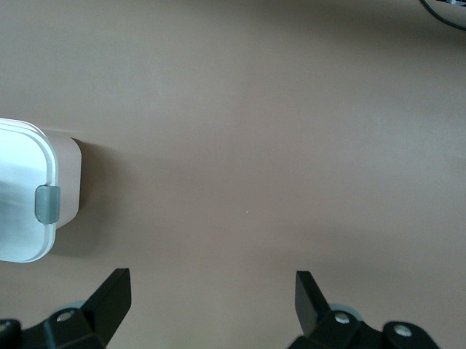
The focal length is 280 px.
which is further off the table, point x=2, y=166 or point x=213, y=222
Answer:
point x=2, y=166
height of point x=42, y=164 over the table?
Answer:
about 5.9 inches
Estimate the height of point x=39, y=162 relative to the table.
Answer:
about 5.9 inches
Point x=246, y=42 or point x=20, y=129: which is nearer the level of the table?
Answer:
point x=246, y=42
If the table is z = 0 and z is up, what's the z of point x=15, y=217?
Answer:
about 6.0 inches
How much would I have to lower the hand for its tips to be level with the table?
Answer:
about 17.7 inches
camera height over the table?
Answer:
about 23.8 inches
